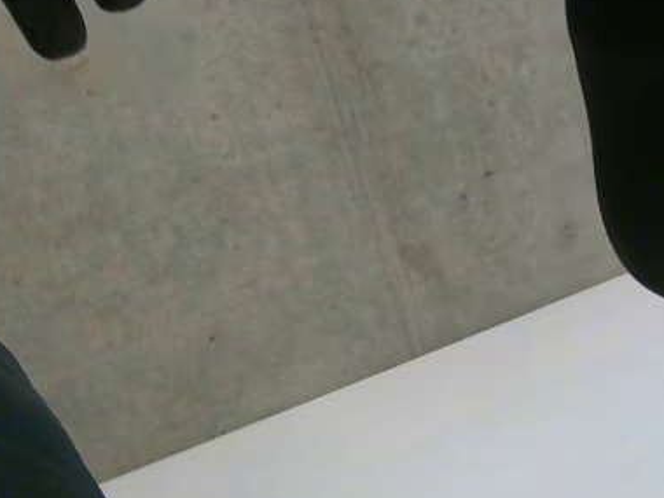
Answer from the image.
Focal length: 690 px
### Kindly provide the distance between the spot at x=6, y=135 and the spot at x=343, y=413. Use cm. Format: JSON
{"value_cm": 42.5}

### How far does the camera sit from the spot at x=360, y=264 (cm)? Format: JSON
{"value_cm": 74.8}

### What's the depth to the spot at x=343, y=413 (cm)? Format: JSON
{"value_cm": 69.2}

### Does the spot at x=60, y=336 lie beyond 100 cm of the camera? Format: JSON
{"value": false}

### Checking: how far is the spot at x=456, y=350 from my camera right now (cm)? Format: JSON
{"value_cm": 76.2}

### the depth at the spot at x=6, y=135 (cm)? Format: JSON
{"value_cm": 64.4}

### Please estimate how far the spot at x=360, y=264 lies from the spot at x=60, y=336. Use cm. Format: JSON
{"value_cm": 31.5}

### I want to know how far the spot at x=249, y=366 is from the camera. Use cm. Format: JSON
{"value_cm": 73.2}

